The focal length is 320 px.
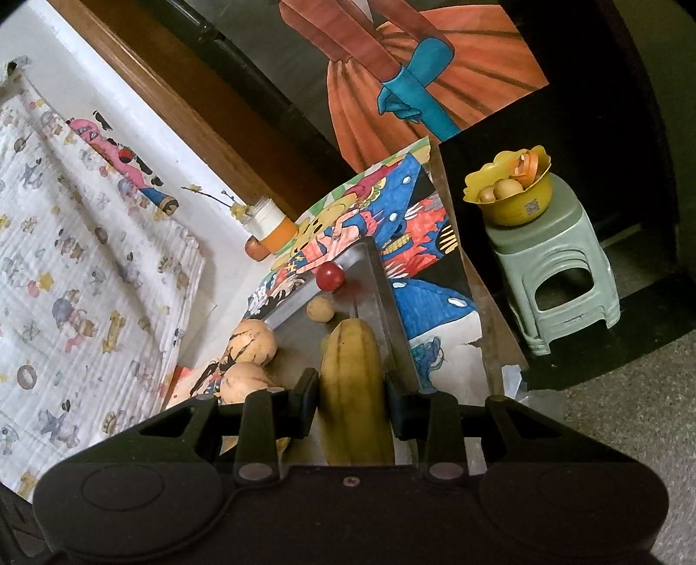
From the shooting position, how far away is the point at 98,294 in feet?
1.351

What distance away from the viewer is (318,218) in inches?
24.75

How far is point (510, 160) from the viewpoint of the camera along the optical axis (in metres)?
0.631

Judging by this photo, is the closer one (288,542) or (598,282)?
(288,542)

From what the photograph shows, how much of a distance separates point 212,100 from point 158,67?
6.96 inches

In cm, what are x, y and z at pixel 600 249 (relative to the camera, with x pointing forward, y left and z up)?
(58.1, -57.2, 11.6)

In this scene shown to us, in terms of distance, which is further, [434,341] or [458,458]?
[434,341]

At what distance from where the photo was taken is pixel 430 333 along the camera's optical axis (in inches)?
8.00

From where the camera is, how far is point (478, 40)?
1.797ft

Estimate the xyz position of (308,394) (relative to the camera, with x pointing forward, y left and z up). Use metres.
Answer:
(0.110, 0.015, -0.033)

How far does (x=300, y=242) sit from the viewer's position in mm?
618

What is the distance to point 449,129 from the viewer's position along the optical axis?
72.7 cm

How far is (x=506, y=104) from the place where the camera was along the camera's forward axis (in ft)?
2.120

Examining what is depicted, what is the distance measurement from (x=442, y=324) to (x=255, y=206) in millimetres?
527

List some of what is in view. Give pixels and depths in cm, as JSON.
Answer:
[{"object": "green stool", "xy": [561, 270], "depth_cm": 60.7}, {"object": "tray", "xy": [383, 296], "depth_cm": 24.8}, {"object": "patterned white cloth", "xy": [87, 260], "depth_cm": 40.7}]

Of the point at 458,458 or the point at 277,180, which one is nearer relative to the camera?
the point at 458,458

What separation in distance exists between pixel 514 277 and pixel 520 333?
0.218 meters

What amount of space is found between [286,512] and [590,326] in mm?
925
